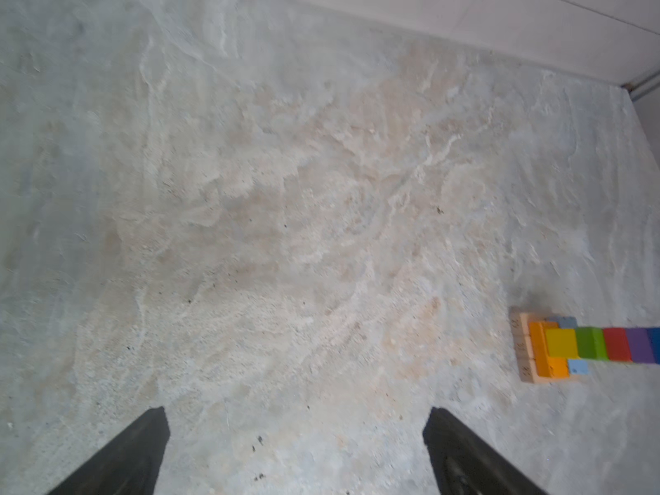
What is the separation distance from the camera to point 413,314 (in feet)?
1.059

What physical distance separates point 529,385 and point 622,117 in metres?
0.566

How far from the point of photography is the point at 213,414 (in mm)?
220

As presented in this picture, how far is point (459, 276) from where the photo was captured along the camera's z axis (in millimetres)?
363

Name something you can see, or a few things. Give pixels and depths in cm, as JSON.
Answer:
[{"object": "wood block tower", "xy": [599, 344], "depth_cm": 30.9}]

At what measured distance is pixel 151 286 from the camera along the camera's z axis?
0.231 m

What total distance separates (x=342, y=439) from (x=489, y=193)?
1.183ft

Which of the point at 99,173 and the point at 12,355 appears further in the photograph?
the point at 99,173

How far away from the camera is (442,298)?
1.129ft

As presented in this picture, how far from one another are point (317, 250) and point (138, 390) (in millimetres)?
202

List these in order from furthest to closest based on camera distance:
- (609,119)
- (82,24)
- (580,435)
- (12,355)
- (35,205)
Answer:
(609,119) > (580,435) > (82,24) > (35,205) > (12,355)

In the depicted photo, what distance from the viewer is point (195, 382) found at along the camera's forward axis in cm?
22.2

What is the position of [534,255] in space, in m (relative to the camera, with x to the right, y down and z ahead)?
(0.280, 0.012, 0.423)

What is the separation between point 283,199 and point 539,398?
375mm

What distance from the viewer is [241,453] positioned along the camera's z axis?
22.0cm

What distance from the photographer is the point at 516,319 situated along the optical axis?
36.7 centimetres

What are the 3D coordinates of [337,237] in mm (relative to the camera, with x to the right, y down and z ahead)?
(6, -9, 315)

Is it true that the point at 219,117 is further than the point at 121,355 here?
Yes
